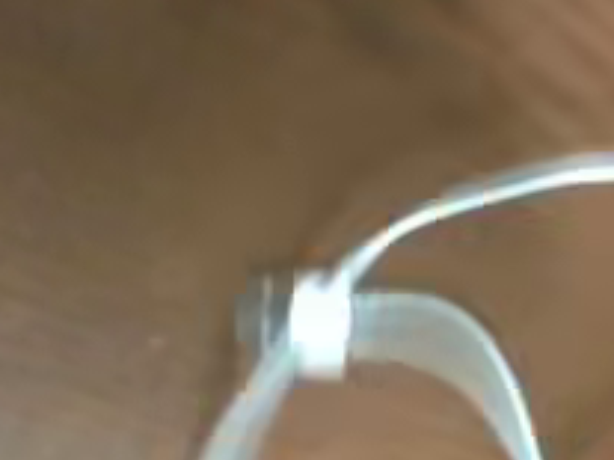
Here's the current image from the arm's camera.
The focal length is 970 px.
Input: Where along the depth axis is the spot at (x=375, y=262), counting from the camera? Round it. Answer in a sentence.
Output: The range from the camera to the spot at (x=375, y=262) is 24 cm.
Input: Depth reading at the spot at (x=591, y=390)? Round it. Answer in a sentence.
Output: Looking through the camera, the spot at (x=591, y=390) is about 26 cm away.
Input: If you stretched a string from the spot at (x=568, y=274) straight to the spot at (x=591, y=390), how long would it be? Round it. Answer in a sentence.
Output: In the real scene, the spot at (x=568, y=274) and the spot at (x=591, y=390) are separated by 3 cm, point to point.
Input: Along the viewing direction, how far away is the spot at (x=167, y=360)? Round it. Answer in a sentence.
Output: The spot at (x=167, y=360) appears at a camera distance of 22 cm.
